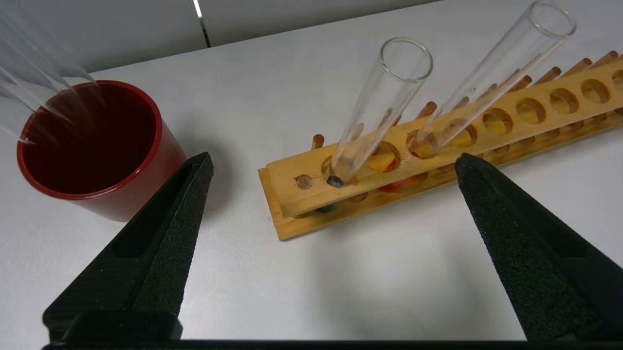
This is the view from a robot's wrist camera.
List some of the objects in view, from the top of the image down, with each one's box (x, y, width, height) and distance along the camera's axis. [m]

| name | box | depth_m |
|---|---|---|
| clear glass test tube | [408, 0, 168, 158] | 0.111 |
| wooden test tube rack | [258, 59, 365, 182] | 0.216 |
| red cup | [17, 80, 169, 141] | 0.248 |

